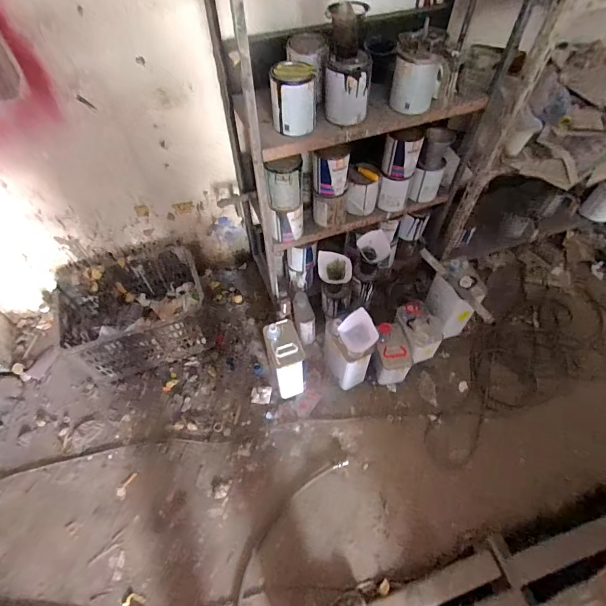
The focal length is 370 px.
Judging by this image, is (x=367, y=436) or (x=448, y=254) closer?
(x=367, y=436)

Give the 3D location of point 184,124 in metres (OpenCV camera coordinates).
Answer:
(-0.365, -0.553, 1.151)

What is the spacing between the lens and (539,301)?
159.8 centimetres

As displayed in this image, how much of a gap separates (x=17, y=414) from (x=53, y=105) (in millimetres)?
1084

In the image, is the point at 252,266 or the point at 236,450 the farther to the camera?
the point at 252,266

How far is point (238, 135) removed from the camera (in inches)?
46.47

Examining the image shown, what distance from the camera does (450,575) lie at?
1.10 m

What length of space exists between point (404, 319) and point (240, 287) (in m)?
0.75

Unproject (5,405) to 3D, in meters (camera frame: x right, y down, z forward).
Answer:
(-1.099, 0.380, 1.378)

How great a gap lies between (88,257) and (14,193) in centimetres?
32.1

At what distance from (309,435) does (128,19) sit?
4.306 feet

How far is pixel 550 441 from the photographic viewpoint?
136.3 centimetres

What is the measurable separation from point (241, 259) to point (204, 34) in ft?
2.95

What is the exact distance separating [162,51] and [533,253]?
166.8cm

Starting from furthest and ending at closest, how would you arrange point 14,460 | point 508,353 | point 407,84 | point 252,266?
point 252,266, point 508,353, point 14,460, point 407,84

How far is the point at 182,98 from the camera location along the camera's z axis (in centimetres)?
108.5

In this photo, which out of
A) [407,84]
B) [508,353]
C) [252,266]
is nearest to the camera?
[407,84]

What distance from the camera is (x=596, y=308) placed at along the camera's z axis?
162.2 centimetres

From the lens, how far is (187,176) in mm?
1298

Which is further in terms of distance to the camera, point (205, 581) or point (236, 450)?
point (236, 450)

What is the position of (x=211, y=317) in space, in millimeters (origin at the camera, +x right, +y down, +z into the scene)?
(-392, 60, 1594)

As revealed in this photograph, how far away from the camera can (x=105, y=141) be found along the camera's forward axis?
3.655 feet

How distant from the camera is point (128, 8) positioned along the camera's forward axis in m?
0.89
